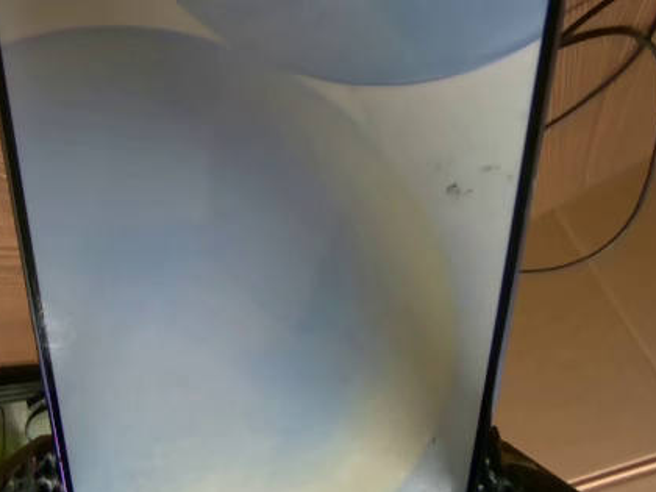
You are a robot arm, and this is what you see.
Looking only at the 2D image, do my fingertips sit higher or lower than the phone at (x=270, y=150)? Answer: The fingertips are lower in the 2D image.
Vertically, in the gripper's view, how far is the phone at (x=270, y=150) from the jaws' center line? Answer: For the arm to point straight at the phone, its up/down shift in the gripper's own frame is 5.7 cm up.
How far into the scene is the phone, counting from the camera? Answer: Relative to the camera, the phone sits at a depth of 7.2 cm.
